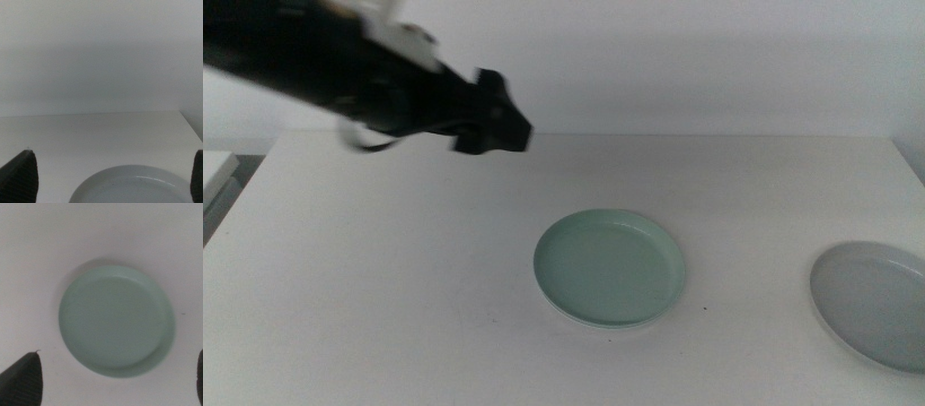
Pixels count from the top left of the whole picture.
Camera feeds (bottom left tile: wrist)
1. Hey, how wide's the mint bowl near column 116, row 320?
Roughly 18.3 cm
